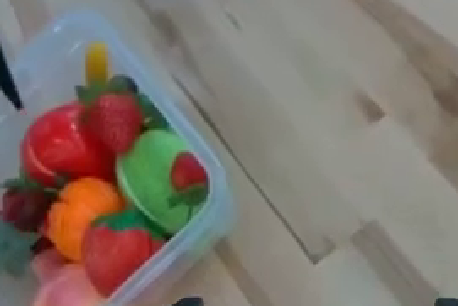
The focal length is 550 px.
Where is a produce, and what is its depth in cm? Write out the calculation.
Position in the image: (90, 198)
Endpoints: (54, 245), (106, 181)
Size in pixels = √((106 − 54)² + (245 − 181)²) = 82 px
Actual size ≈ 4.7 cm
Depth = focal length × actual size ÷ size in pixels = 550 × 4.7 ÷ 82 = 31.5 cm
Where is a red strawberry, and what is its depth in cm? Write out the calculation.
Position in the image: (112, 112)
Endpoints: (95, 100), (137, 136)
Size in pixels = √((137 − 95)² + (136 − 100)²) = 55 px
Actual size ≈ 3.1 cm
Depth = focal length × actual size ÷ size in pixels = 550 × 3.1 ÷ 55 = 31.0 cm
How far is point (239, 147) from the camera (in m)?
0.347
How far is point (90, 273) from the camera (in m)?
0.288
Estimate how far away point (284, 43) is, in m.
0.352
